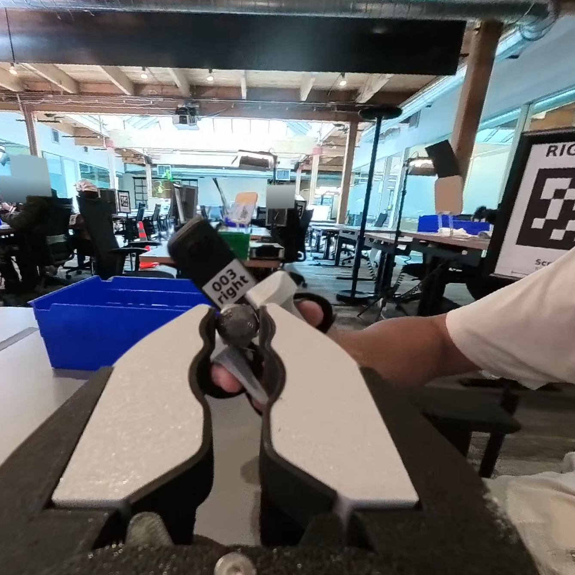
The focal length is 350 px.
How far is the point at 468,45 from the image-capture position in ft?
14.861

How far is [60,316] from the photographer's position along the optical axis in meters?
0.432

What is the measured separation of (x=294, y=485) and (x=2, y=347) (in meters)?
0.660

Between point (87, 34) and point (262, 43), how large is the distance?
1.809 metres

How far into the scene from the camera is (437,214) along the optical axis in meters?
2.729

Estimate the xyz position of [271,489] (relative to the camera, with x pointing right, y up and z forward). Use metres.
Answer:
(-0.004, -0.044, 0.070)

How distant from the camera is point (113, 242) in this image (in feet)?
7.813

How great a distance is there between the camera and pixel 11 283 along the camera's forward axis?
3240mm

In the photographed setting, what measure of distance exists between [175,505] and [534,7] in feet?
15.271

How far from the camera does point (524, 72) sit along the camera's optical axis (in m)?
4.701

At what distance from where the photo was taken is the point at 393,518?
0.058m

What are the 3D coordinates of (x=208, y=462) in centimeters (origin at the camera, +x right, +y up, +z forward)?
(-1.7, -3.7, 6.7)

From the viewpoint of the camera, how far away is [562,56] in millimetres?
4333

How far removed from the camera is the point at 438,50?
4.091m

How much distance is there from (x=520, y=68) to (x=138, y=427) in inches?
231.08

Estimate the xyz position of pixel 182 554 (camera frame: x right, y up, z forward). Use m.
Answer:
(-0.016, -0.040, 0.044)
